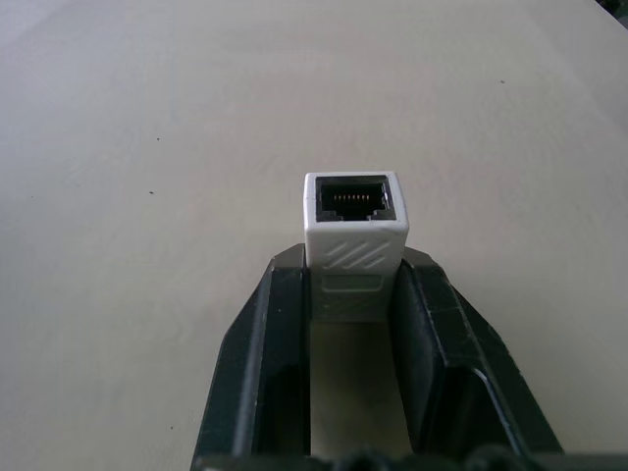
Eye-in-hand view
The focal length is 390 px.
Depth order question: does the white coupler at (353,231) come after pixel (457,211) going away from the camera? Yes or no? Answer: no
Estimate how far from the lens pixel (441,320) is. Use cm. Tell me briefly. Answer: The camera sees pixel (441,320) at a depth of 6.5 cm.
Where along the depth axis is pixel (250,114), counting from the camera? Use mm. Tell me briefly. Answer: The camera sees pixel (250,114) at a depth of 162 mm.
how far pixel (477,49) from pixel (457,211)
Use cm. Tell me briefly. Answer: Going straight from pixel (477,49) to pixel (457,211) covers 12.4 cm.
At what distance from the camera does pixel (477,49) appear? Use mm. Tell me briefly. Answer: The z-distance from the camera to pixel (477,49) is 201 mm.
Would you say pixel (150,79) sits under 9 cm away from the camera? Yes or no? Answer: no
